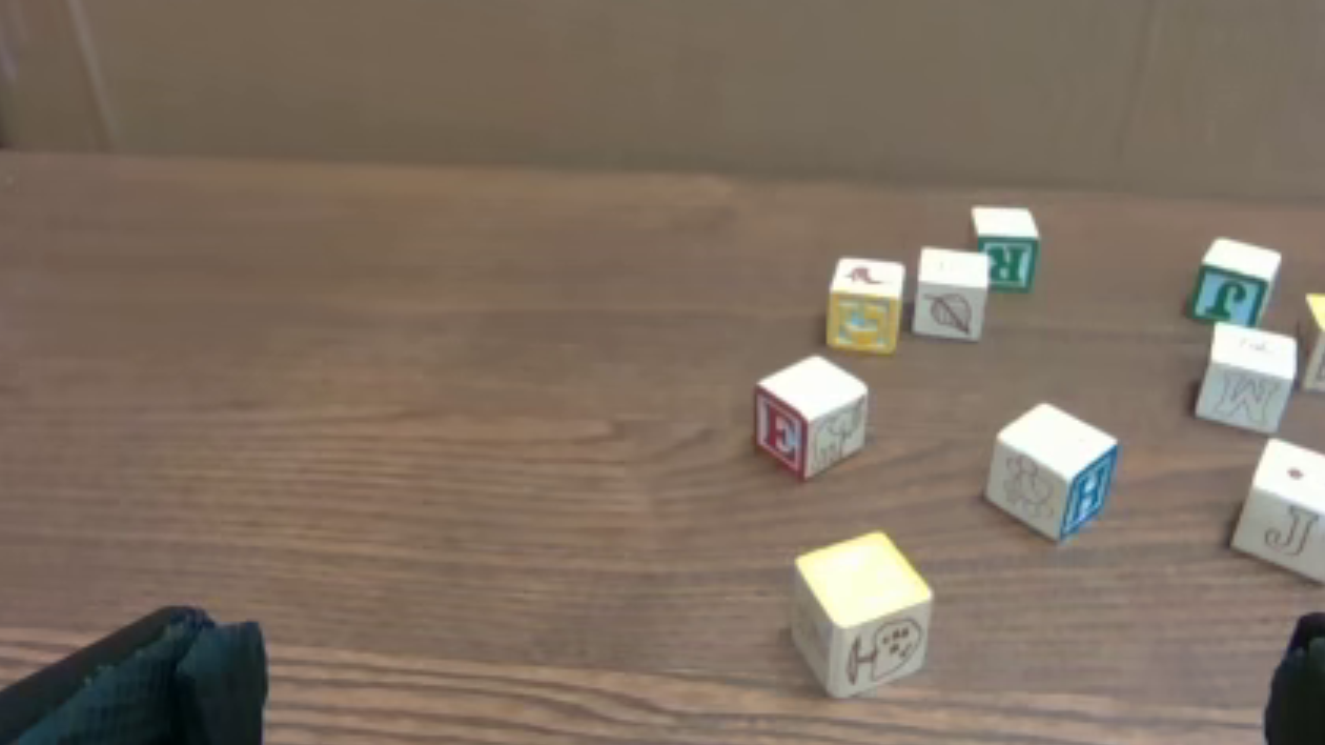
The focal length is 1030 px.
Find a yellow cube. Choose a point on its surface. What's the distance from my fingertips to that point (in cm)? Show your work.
Where the fingertips would meet: pixel (718, 671), depth ~ 9.5 cm
Yellow cube: pixel (862, 601), depth ~ 28.2 cm
Forward = object depth - fingertip depth = 28.2 - 9.5 = 18.7 cm
Right of the fingertips ~ 3.8 cm
Down from the fingertips ~ 4.7 cm
Total distance = sqrt(forward**2 + right**2 + down**2) = sqrt(18.7**2 + 3.8**2 + 4.7**2) = 19.7 cm
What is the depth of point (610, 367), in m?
0.437
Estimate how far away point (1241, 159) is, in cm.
59.5
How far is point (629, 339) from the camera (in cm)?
45.7
